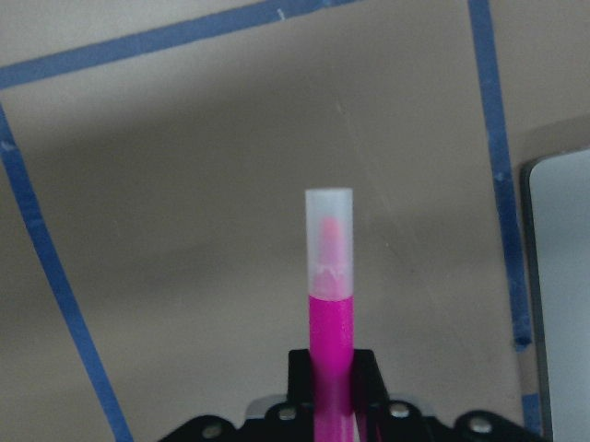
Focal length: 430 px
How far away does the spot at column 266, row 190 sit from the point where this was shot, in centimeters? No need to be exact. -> About 22 cm.
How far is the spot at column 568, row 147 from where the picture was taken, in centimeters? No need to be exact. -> About 22 cm.
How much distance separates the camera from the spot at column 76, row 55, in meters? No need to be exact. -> About 0.20 m.
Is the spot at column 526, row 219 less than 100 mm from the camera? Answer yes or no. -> No.
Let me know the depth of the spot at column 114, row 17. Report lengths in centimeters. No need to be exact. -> About 20 cm.
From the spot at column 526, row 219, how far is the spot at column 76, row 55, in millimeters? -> About 239 mm.
